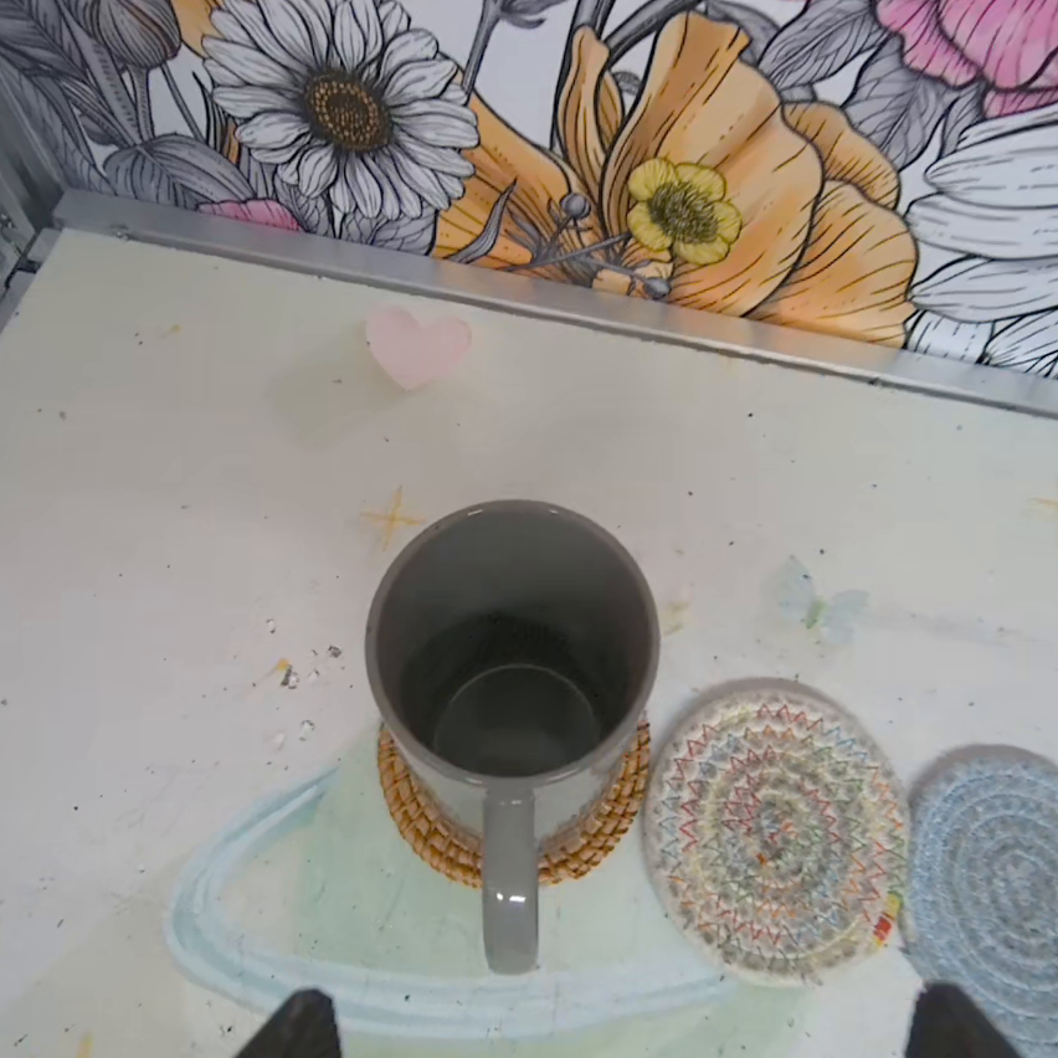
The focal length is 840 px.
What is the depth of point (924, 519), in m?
0.41
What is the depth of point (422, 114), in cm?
40.1
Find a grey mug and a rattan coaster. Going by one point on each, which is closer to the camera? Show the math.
Grey mug: at (538, 587), depth ≈ 27.8 cm
Rattan coaster: at (777, 811), depth ≈ 33.2 cm
Depths: 27.8 < 33.2
Closer: grey mug
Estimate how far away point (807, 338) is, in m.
0.47
